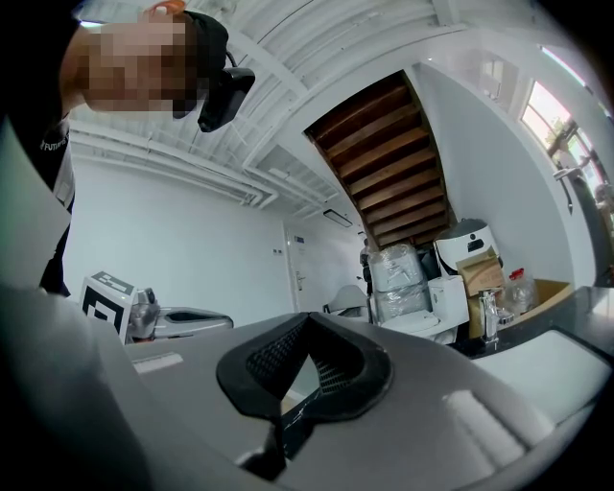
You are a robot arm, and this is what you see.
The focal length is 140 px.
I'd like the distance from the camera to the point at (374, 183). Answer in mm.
1709

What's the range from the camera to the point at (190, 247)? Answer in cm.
146.2

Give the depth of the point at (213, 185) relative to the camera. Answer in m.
1.795

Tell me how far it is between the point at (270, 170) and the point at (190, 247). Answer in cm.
137.5

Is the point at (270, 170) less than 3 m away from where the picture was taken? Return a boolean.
True

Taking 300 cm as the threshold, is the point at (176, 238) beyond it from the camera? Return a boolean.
False

